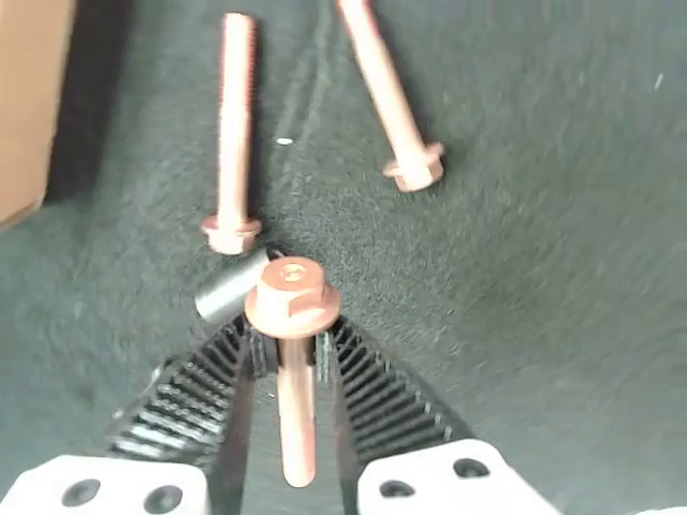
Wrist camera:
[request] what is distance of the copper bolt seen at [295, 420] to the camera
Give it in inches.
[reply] The camera is 5.4 in from the copper bolt seen at [295, 420].
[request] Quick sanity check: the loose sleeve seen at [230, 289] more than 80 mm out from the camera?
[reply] yep
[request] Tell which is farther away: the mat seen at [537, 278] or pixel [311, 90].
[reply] The mat seen at [537, 278] sits farther back.
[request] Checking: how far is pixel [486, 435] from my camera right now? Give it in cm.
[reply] The depth is 20.9 cm.
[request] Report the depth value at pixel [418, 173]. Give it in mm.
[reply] Close to 151 mm.
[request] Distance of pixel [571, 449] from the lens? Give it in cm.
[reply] The camera is 21.1 cm from pixel [571, 449].
